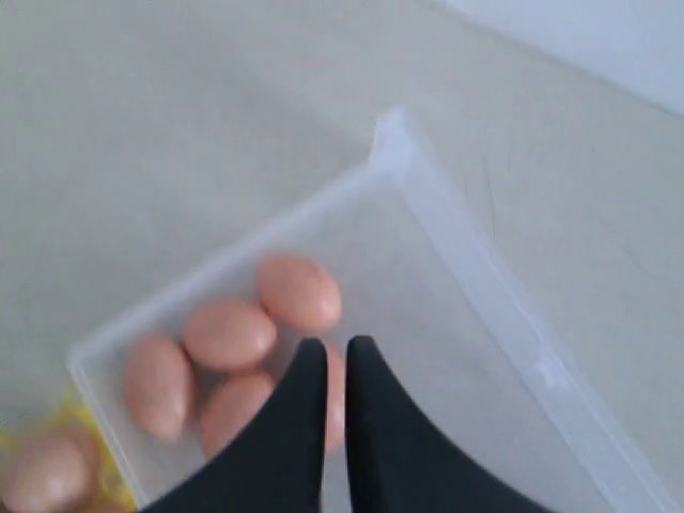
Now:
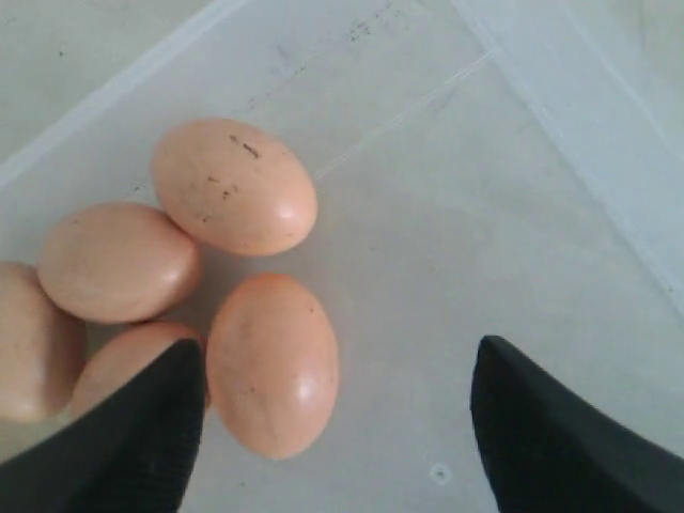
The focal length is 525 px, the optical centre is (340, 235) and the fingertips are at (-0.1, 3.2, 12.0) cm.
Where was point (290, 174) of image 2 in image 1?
[328, 287]
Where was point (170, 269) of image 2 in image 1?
[263, 338]
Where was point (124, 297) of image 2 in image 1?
[235, 354]
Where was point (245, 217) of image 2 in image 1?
[305, 308]
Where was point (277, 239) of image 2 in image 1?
[320, 321]
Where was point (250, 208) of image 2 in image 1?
[308, 303]
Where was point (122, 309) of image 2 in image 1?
[234, 361]
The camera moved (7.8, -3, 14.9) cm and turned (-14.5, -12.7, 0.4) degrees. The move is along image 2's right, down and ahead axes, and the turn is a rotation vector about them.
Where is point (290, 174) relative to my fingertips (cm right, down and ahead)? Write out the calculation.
Match in image 1: (328, 287)
Lens distortion: small
Corrected for the turn = (328, 287) rotated by (14.5, 12.7, -0.4) degrees = (447, 152)
Disparity in x = 447 - 290 = 157 px
Pixels from centre = 447 - 340 = 107 px
Depth = (focal length × move right - pixels from centre × move ahead) / disparity = (525 × 7.8 - 107 × 14.9) / 157 = (4095 - 1594.3) / 157 = 2500.7 / 157 = 15.9 cm
Right of the camera = (x - centre x) × depth / focal length = (290 - 340) × 15.9 / 525 = -1.5 cm
Down from the camera = (y - centre y) × depth / focal length = (174 - 235) × 15.9 / 525 = -1.8 cm
Offset = (right, down, depth) - fingertips = (-1.5, -1.8, 15.9) - (-0.1, 3.2, 12.0) = (-1.4, -5.0, 3.9) cm
Between the fingers? no
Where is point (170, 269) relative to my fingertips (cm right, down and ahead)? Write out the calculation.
Match in image 1: (263, 338)
Lens distortion: small
Corrected for the turn = (263, 338) rotated by (14.5, 12.7, -0.4) degrees = (381, 203)
Disparity in x = 381 - 170 = 211 px
Pixels from centre = 381 - 340 = 41 px
Depth = (focal length × move right - pixels from centre × move ahead) / disparity = (525 × 7.8 - 41 × 14.9) / 211 = (4095 - 610.9) / 211 = 3484.1 / 211 = 16.5 cm
Right of the camera = (x - centre x) × depth / focal length = (170 - 340) × 16.5 / 525 = -5.3 cm
Down from the camera = (y - centre y) × depth / focal length = (269 - 235) × 16.5 / 525 = 1.1 cm
Offset = (right, down, depth) - fingertips = (-5.3, 1.1, 16.5) - (-0.1, 3.2, 12.0) = (-5.2, -2.1, 4.5) cm
Between the fingers? no
